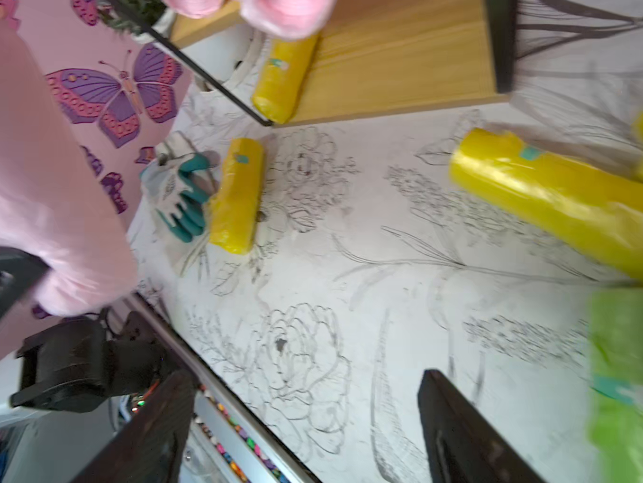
Question: With respect to the gripper, is the yellow roll at (626, 222) located on the left or on the right?
Answer: right

Question: The yellow roll at (626, 222): still ahead of the fingertips after they advance 4.6 centimetres in the direction they face? Yes or no?
Answer: yes

